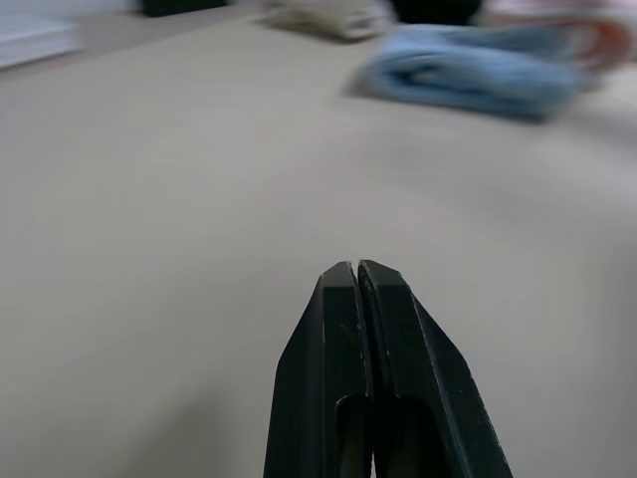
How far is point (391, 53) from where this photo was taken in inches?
13.48

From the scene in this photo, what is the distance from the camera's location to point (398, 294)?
7.5 cm

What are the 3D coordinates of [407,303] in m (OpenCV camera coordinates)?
(0.017, 0.012, 0.073)

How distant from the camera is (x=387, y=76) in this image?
35.3 centimetres

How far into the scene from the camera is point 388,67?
0.349m

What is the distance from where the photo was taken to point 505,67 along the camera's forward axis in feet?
1.063

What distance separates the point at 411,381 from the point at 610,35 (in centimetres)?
50.8

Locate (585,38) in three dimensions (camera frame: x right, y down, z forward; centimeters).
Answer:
(27.9, -21.2, 40.5)

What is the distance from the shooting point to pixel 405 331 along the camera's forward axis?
68mm

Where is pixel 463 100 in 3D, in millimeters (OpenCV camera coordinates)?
(127, -124, 343)

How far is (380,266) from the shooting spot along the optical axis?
8.7 centimetres

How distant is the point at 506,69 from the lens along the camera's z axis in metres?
0.323

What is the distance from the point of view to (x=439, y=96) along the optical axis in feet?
1.152
